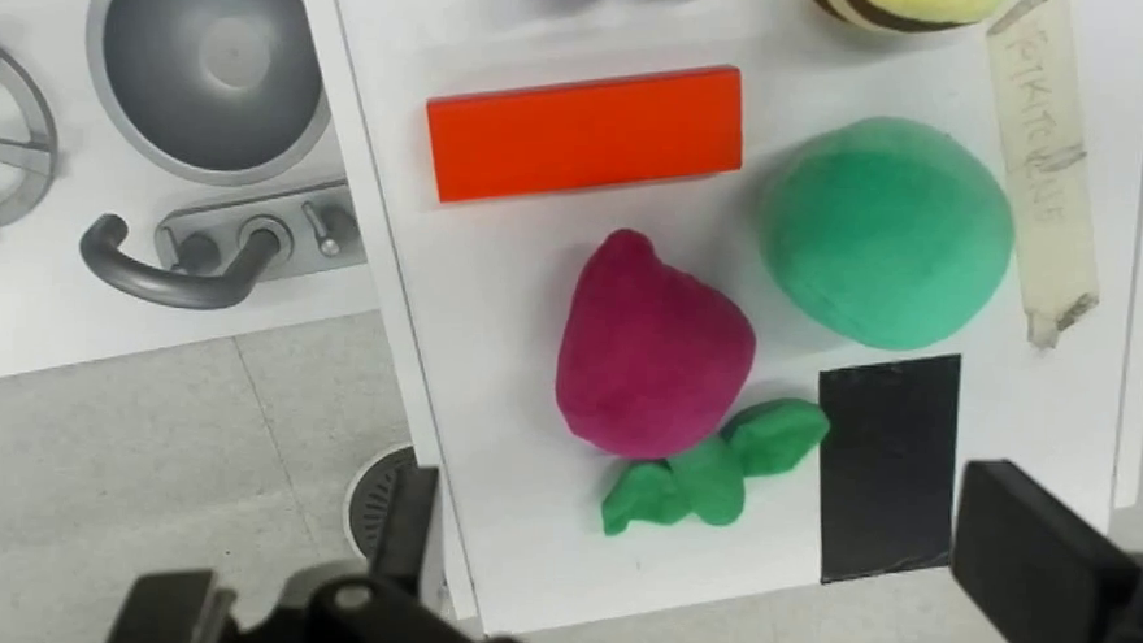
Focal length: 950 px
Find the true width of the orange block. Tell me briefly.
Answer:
roughly 3.0 centimeters
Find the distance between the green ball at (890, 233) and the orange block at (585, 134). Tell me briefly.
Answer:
Around 9.0 centimeters.
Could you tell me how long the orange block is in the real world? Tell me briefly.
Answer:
Best guess, 9.1 centimeters.
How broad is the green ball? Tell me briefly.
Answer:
Around 6.5 centimeters, I'd say.
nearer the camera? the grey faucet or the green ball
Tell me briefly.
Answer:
The green ball, by the look of it.
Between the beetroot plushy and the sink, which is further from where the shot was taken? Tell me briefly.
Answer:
I think the sink.
